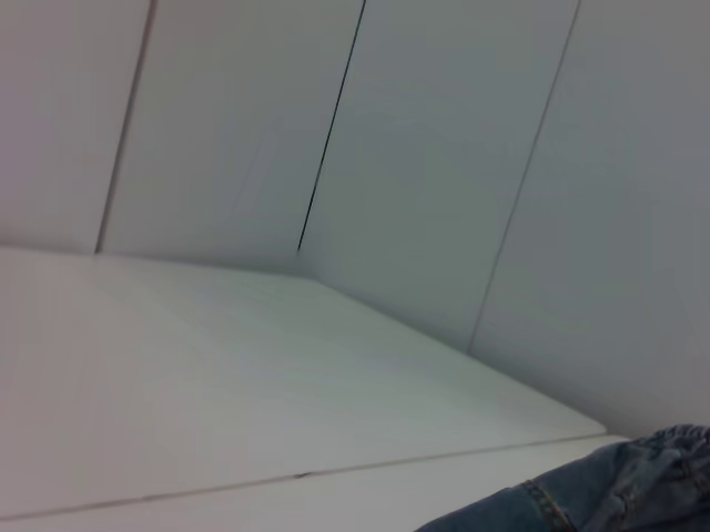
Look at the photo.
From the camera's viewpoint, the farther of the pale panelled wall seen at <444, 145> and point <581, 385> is the pale panelled wall seen at <444, 145>.
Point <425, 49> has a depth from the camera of 1098 mm.
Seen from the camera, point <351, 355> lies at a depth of 775 mm.
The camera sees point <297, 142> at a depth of 1141 mm.
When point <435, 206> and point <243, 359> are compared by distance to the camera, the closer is point <243, 359>.
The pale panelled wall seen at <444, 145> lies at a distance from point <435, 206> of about 96 mm.
